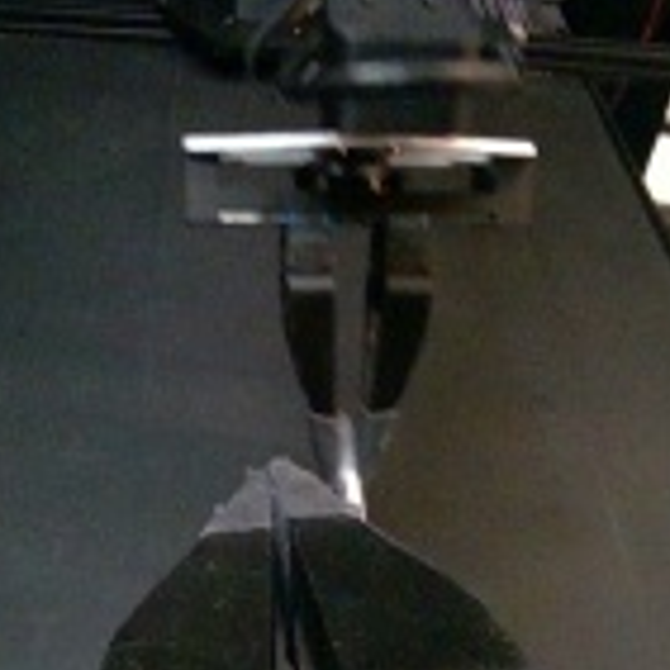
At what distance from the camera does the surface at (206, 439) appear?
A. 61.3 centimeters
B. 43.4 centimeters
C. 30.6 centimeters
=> B.
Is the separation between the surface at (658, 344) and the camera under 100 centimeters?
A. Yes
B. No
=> A.
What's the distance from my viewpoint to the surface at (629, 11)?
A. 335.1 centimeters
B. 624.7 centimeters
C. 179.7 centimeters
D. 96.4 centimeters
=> D.
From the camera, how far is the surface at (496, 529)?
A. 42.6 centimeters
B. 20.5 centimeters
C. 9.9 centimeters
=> A.
